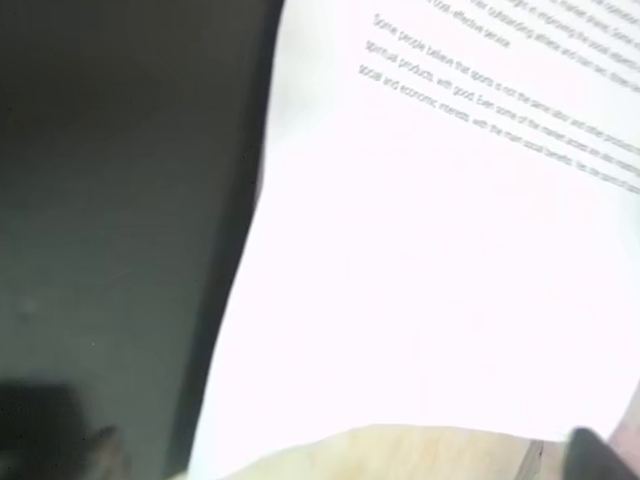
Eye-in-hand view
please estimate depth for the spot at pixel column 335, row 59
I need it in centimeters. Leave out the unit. 12.6
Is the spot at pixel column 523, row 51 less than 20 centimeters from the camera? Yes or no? Yes.
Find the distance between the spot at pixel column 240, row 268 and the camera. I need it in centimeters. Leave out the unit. 12.7
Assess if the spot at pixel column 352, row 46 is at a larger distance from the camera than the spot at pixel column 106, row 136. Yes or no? Yes.
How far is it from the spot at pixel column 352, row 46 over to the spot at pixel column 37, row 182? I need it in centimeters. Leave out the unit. 7.7
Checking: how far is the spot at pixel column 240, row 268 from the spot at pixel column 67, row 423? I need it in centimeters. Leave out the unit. 4.3
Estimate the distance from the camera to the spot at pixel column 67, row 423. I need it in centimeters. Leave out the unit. 10.1
